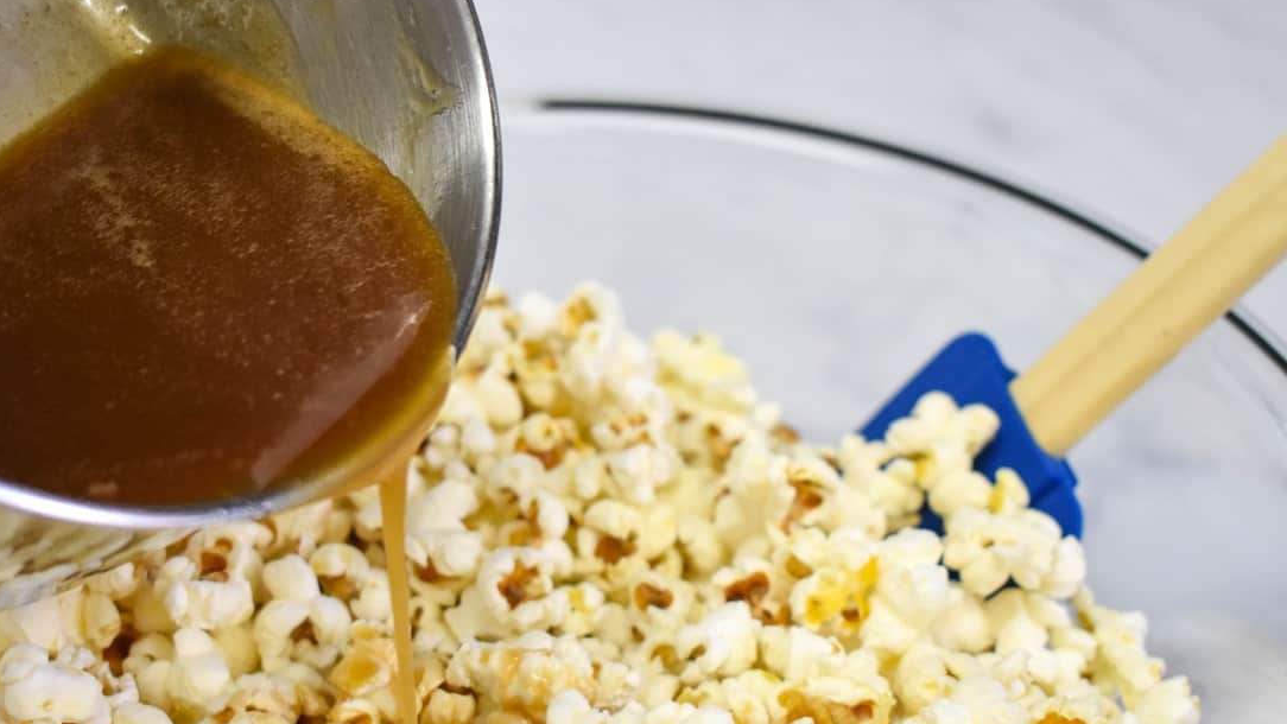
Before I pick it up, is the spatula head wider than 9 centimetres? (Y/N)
N
